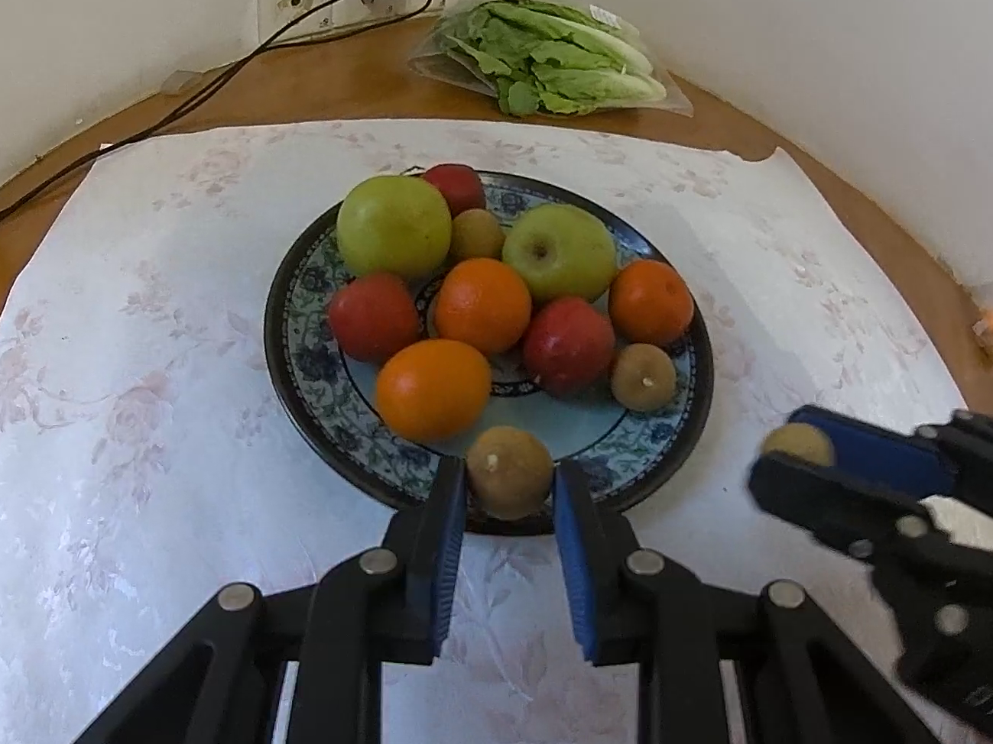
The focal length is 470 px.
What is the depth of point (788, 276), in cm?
26.1
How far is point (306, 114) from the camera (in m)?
0.287
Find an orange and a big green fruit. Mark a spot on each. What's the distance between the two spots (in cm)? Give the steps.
Orange: pixel (483, 308), depth ≈ 15.3 cm
Big green fruit: pixel (394, 221), depth ≈ 15.6 cm
Gap in the image plane ≈ 4.4 cm
Depth gap = 15.6 − 15.3 = 0.3 cm
Total distance = √(gap in the image plane² + depth gap²) = √(4.4² + 0.3²) = 4.4 cm
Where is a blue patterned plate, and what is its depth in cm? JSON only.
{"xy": [627, 456], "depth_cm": 15.7}
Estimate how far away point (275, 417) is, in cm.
14.9
